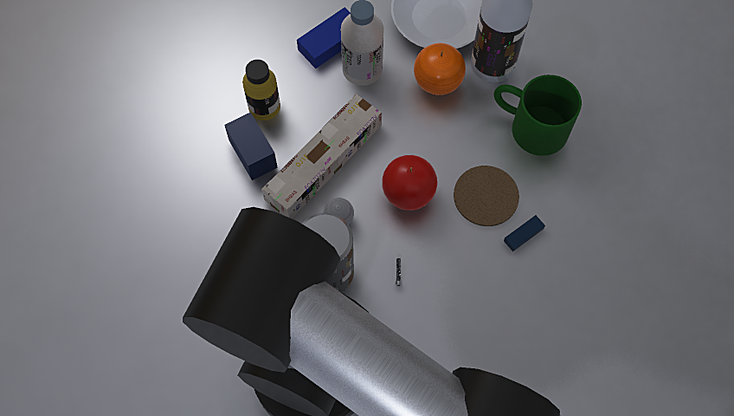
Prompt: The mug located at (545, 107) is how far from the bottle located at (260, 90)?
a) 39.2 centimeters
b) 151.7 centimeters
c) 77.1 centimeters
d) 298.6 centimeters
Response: a

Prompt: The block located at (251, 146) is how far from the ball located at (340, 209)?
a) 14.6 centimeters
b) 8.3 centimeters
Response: a

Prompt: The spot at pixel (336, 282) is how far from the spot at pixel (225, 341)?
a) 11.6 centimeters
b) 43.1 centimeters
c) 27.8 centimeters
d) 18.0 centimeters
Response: c

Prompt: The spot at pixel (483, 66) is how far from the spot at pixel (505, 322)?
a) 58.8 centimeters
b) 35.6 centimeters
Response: b

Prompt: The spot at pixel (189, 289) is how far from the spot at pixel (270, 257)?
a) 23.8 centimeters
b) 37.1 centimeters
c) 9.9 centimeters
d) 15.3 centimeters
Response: b

